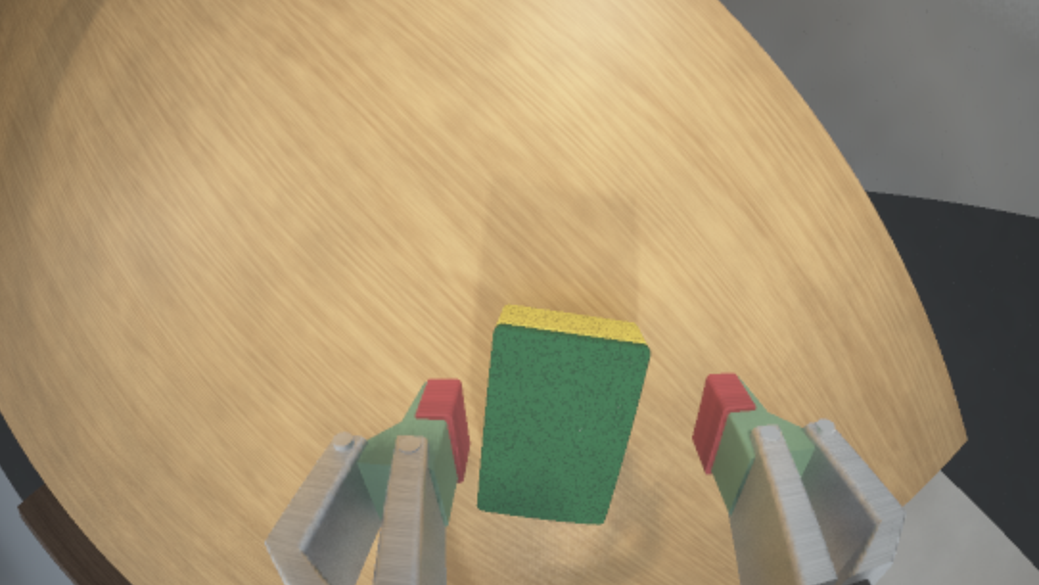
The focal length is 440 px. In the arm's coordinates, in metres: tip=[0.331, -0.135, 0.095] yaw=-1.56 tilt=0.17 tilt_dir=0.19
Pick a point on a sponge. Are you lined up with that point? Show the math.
Sponge: at (558, 413)
Where the gripper would land: (572, 299)
Gap right in the picture: about -0.006 m
Gap up in the picture: about -0.043 m
Picture right, in the arm's axes = (cos(yaw), sin(yaw)) = (cos(-1.56), sin(-1.56)) = (0.011, -1.000)
Picture up, in the arm's axes = (-sin(yaw), cos(yaw)) = (1.000, 0.011)
Move = gap right * picture right + gap up * picture up = -0.006 * (0.011, -1.000) + (-0.043) * (1.000, 0.011) = (-0.043, 0.006) m
New position = tip + move = (0.331, -0.135) + (-0.043, 0.006) = (0.288, -0.129) m
Length of the move = sqrt((-0.043)^2 + 0.006^2) = 0.043 m
Lined up (within 0.02 m)? 0.043 >= 0.02, so no
